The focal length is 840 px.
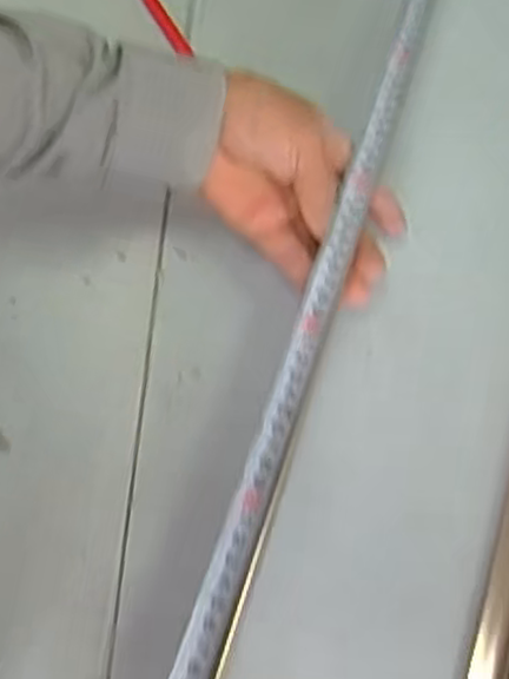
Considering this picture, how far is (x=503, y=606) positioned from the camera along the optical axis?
479 millimetres

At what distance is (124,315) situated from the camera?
543mm

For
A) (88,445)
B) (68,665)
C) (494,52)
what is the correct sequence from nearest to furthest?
(68,665) < (88,445) < (494,52)

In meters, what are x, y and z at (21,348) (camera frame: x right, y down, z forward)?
(-0.151, 0.005, 0.541)

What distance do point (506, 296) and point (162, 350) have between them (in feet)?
0.75

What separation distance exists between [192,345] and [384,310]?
13.0cm

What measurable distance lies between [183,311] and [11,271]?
0.12 meters

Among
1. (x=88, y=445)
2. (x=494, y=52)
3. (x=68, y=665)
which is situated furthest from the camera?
(x=494, y=52)

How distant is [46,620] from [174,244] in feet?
0.79

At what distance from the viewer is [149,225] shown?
54.8 centimetres

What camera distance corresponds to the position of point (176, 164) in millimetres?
463

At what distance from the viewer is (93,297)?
549 millimetres

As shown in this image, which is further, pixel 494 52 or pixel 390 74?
pixel 494 52

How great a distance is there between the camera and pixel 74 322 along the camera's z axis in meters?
0.55

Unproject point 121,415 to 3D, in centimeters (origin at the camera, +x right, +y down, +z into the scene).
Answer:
(-8.3, 4.6, 52.4)

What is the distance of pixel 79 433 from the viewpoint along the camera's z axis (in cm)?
52.1

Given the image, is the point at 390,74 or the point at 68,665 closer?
the point at 68,665

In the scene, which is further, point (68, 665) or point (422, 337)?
point (422, 337)

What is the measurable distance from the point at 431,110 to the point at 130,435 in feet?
1.11

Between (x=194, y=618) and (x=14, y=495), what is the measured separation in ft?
0.50

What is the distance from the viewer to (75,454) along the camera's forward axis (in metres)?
0.52

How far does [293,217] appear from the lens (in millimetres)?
502

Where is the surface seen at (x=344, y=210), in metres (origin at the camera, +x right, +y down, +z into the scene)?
(0.053, -0.076, 0.488)
